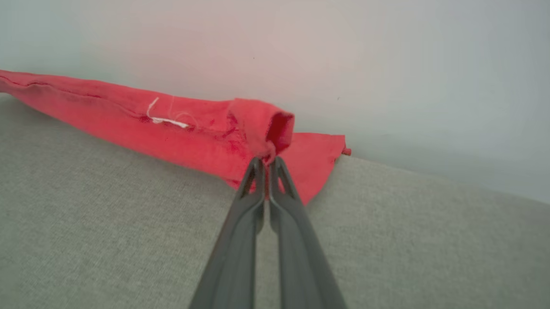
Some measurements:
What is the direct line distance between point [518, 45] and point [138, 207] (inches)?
16.2 in
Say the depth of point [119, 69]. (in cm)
40.1 cm
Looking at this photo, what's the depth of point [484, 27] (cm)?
23.8 cm
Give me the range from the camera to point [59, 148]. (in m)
0.245 m
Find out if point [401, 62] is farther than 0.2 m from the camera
Yes
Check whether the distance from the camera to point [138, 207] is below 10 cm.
No
